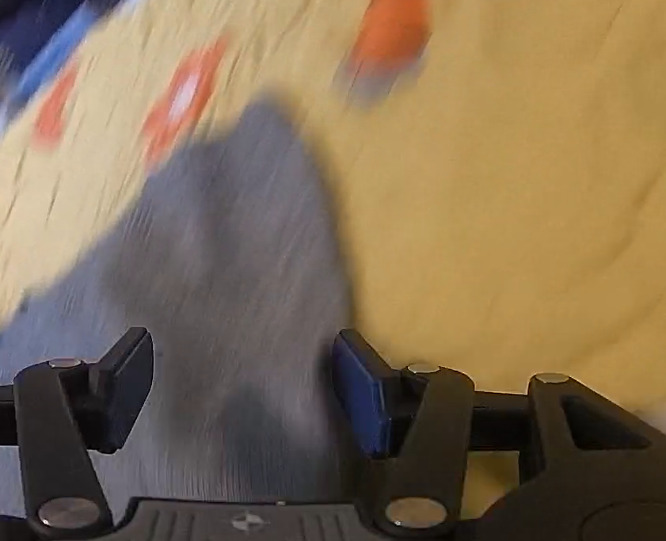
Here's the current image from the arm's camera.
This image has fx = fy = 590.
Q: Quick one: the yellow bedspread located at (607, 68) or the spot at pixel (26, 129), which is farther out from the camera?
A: The spot at pixel (26, 129)
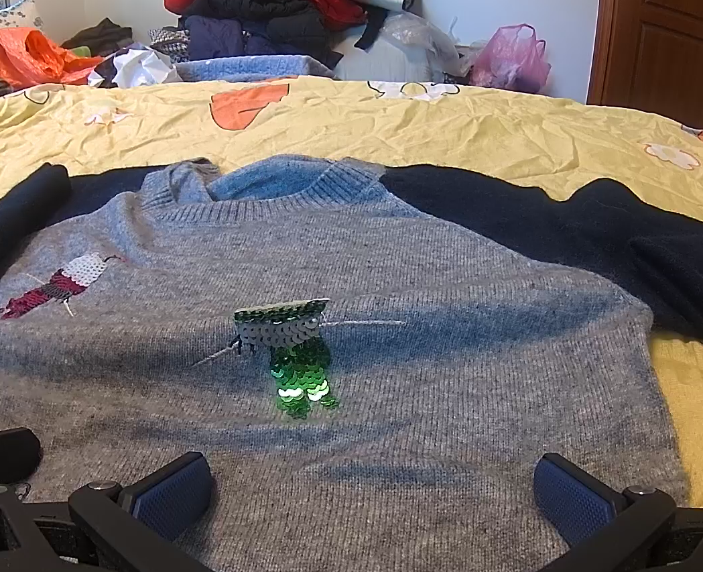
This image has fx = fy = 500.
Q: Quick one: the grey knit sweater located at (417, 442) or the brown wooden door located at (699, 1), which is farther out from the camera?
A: The brown wooden door
